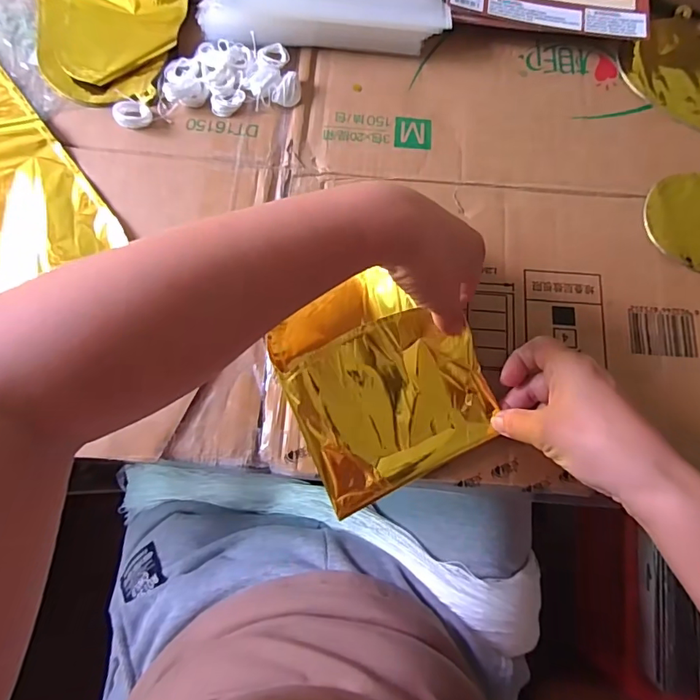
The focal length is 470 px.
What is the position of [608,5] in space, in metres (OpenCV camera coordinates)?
(0.254, -0.336, 0.410)

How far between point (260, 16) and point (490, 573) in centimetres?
54.8

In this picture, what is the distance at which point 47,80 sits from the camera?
424mm

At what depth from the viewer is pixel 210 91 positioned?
41.5 cm

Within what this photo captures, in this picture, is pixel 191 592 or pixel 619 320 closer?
pixel 619 320

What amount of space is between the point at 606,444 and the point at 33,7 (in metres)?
0.626

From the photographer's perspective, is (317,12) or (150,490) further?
(150,490)

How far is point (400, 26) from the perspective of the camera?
1.337 feet

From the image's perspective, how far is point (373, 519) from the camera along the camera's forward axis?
1.594 ft

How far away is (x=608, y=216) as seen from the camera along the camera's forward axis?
15.39 inches

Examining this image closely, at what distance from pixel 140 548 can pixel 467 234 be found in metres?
0.459

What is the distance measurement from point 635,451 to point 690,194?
269 mm

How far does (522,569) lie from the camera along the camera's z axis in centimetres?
48.2

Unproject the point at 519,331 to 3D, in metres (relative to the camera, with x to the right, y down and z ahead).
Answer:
(0.139, -0.017, 0.378)

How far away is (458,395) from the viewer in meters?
0.357

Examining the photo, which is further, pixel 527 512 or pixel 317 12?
pixel 527 512

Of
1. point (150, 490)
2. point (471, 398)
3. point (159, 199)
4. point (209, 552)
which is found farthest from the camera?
point (150, 490)

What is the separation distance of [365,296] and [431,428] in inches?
4.45

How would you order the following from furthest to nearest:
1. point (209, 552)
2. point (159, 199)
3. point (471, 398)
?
point (209, 552), point (159, 199), point (471, 398)

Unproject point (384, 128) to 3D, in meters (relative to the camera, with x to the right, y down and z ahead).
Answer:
(0.033, -0.205, 0.412)

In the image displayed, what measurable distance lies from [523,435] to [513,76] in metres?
0.341

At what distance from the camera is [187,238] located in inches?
8.13

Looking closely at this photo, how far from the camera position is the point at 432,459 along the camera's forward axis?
360 millimetres
